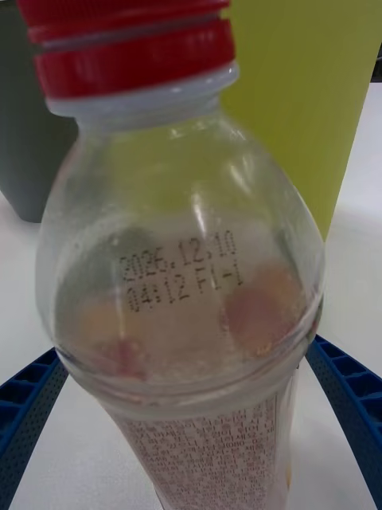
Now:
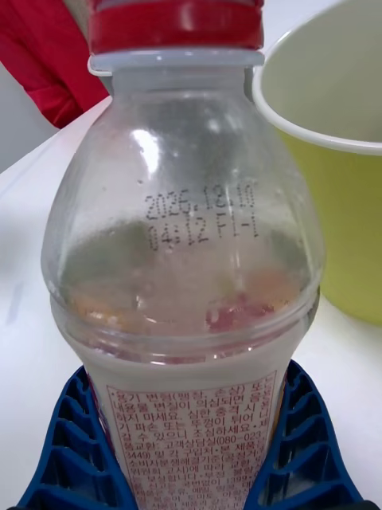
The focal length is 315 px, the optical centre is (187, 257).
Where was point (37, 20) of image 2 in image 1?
out of view
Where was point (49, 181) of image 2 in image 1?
out of view
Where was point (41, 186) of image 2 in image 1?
out of view
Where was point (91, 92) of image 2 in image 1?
out of view
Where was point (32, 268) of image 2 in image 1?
out of view
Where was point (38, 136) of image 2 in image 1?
out of view
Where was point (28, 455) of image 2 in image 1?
out of view
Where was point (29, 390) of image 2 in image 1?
out of view
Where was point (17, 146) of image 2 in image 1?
out of view
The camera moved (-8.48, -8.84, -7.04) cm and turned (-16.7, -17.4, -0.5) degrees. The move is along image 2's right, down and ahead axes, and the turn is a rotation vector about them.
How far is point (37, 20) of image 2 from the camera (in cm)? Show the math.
Same point in image 1: out of view, so can't triangulate
Estimated depth ≈ 80.0 cm
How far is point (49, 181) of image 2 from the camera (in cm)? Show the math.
Same point in image 1: out of view, so can't triangulate
Estimated depth ≈ 72.2 cm
